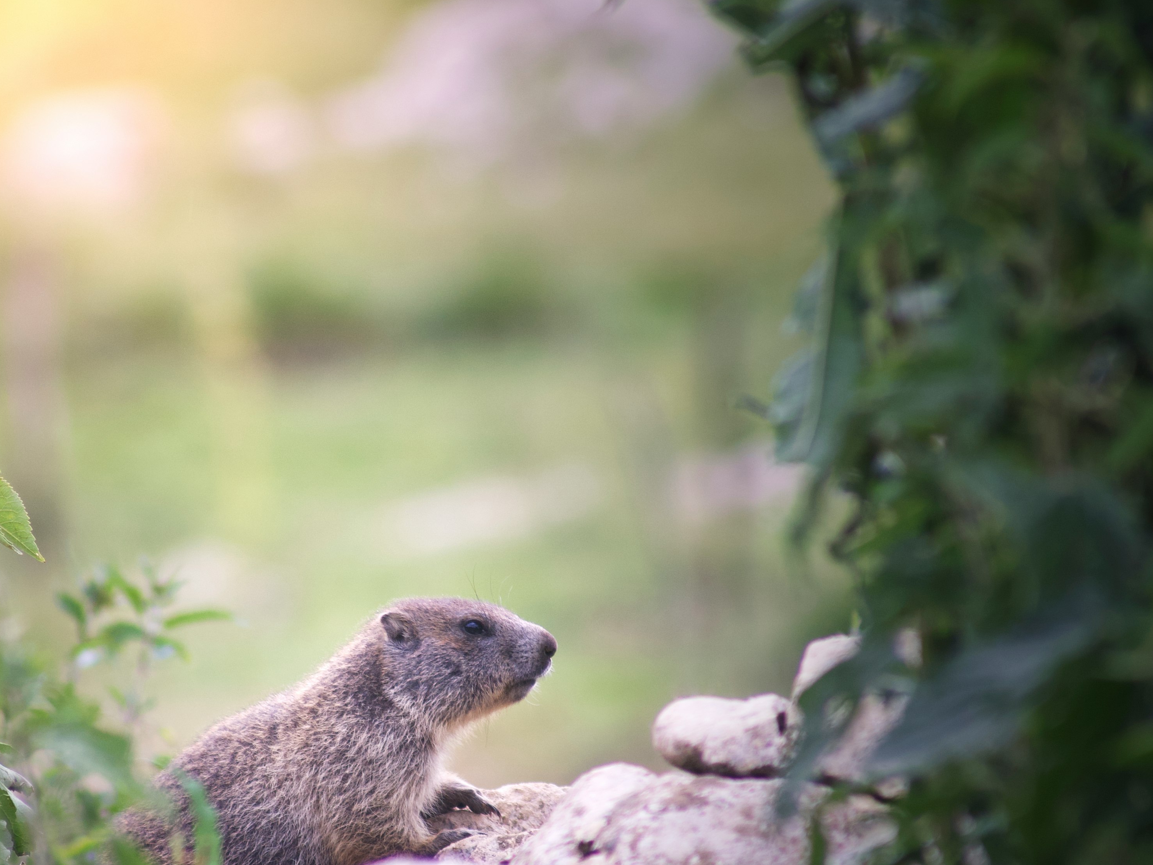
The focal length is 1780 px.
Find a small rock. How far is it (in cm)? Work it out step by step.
Location: (725, 734)
Edges: (651, 737), (793, 734)
Size in pixels = sqrt((793 - 651)**2 + (737 - 734)**2) = 142 px
Physical size ~ 7.0 cm
Depth = focal length * physical size / size in pixels = 1780 * 7.0 / 142 = 87.7 cm
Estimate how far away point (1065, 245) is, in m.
0.470
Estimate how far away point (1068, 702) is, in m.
0.448
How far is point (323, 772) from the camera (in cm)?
115.5
